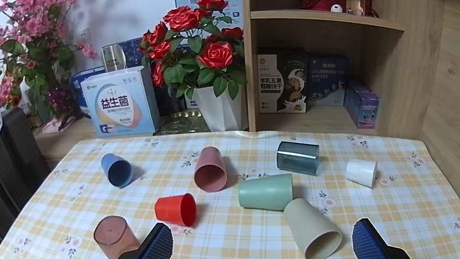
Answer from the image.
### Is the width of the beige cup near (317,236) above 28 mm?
yes

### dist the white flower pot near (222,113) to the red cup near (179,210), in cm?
34.7 cm

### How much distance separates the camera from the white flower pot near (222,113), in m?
0.688 m

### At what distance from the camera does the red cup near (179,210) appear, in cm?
42.1 cm

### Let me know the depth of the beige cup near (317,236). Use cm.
35.6 cm

